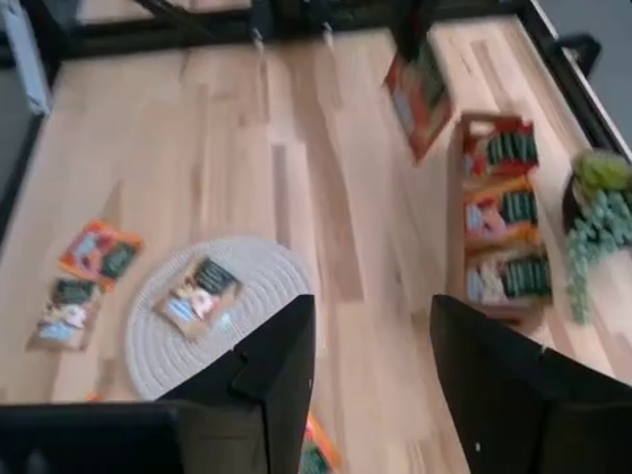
Where along the depth axis is the surface at column 228, row 115, counting from the camera? A rough figure will do. Don't use digits.
=> five hundred ninety-three millimetres
Give me the range from the camera to the surface at column 510, row 196. A rough figure will do. Don't use digits.
=> four hundred twenty-six millimetres
What distance is the surface at column 524, row 373 from the camera at? A rough figure will do. Don't use digits.
=> sixty-three millimetres
